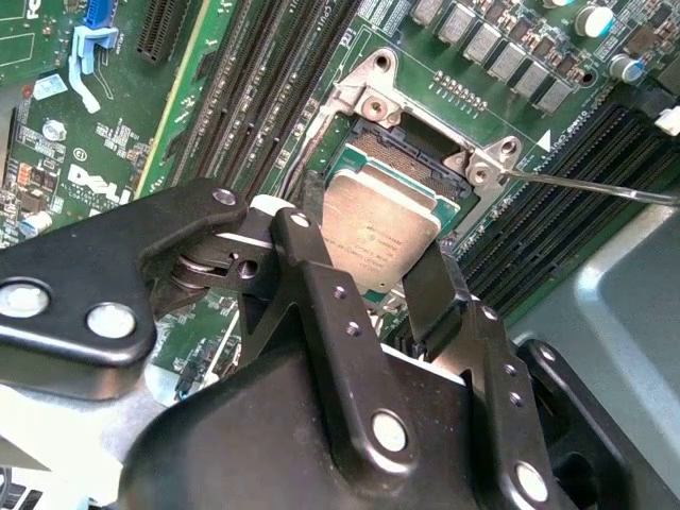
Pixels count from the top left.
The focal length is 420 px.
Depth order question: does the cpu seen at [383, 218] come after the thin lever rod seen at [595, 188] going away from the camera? yep
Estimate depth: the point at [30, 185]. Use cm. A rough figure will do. 17 cm
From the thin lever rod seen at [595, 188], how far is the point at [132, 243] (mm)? 118 mm
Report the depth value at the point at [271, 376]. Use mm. 66 mm
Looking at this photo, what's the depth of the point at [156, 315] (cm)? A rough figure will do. 9 cm
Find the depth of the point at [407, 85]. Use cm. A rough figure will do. 14 cm
